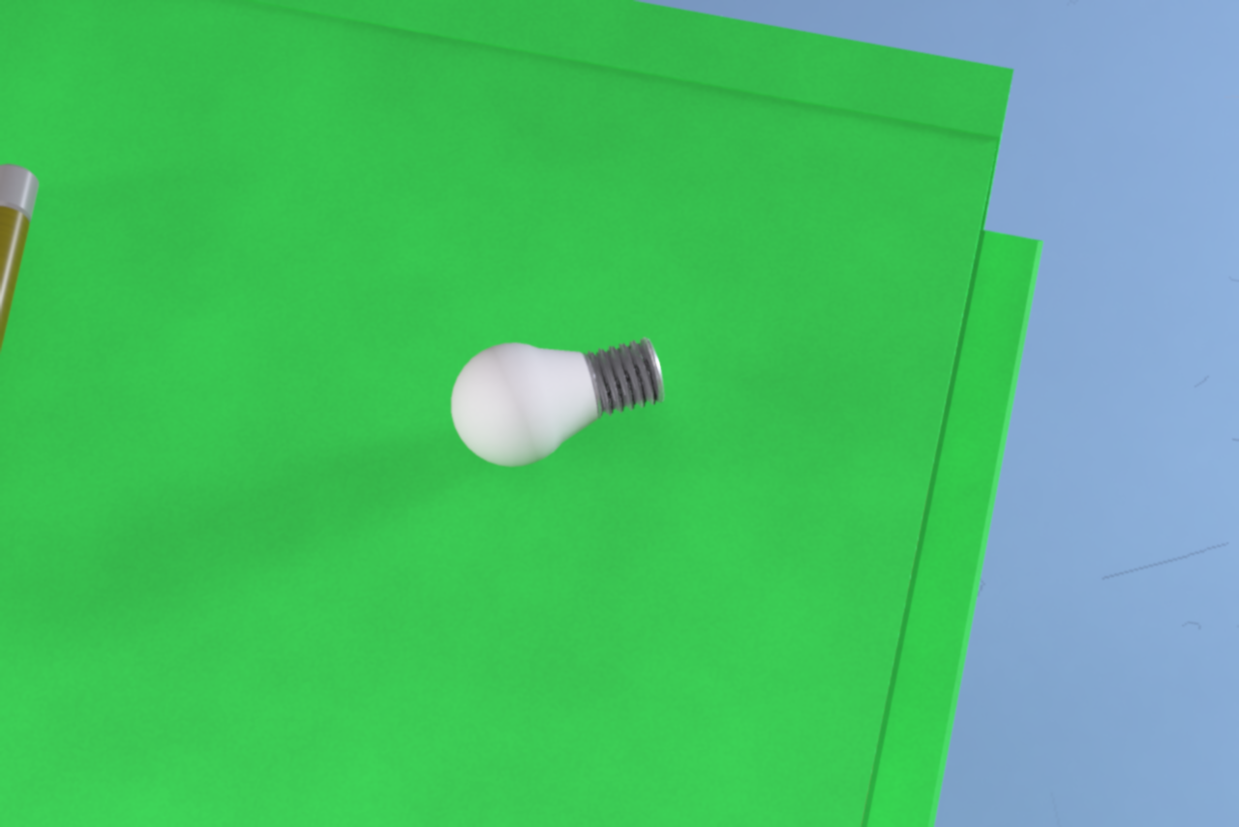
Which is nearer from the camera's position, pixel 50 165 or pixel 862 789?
pixel 862 789

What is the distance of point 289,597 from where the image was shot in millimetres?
525

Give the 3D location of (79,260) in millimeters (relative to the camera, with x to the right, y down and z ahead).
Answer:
(-97, -27, 558)

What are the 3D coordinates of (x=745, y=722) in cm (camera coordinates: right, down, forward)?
(2.1, 5.1, 51.4)

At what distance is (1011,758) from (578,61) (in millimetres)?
439

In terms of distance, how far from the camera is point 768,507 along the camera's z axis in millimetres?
533

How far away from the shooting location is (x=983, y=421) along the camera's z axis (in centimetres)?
56.2

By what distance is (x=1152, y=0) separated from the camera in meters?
1.107

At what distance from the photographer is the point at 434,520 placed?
53.2cm

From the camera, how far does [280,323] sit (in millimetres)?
552

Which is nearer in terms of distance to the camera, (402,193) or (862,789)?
(862,789)

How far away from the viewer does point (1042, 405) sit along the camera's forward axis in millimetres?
1025

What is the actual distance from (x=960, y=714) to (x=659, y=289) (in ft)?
1.450

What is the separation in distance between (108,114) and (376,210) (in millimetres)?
54

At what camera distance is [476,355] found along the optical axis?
529 millimetres

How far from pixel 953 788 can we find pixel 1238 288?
20.9cm

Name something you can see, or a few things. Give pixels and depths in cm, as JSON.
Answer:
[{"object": "bulb", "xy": [547, 396], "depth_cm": 52.3}]

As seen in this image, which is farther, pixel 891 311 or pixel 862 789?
pixel 891 311
